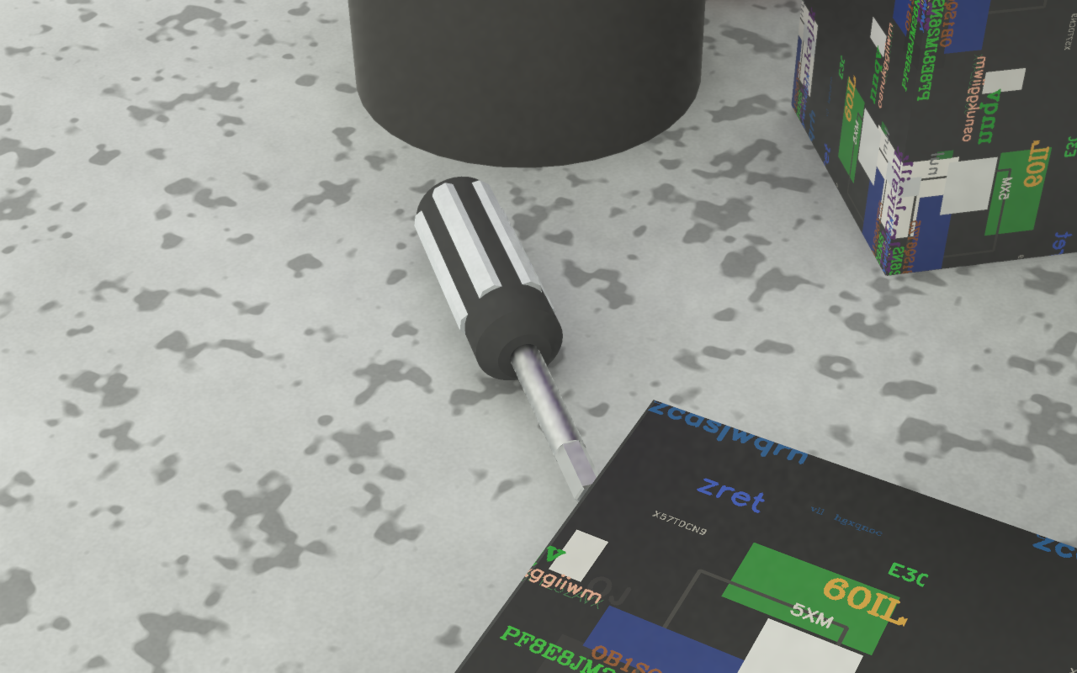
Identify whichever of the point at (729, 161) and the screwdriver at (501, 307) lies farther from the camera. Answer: The point at (729, 161).
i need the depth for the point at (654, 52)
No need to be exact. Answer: Looks like 33 cm.
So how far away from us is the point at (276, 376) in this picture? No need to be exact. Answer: I'd estimate 28 cm.
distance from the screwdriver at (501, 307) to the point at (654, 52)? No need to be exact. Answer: They're about 8 cm apart.
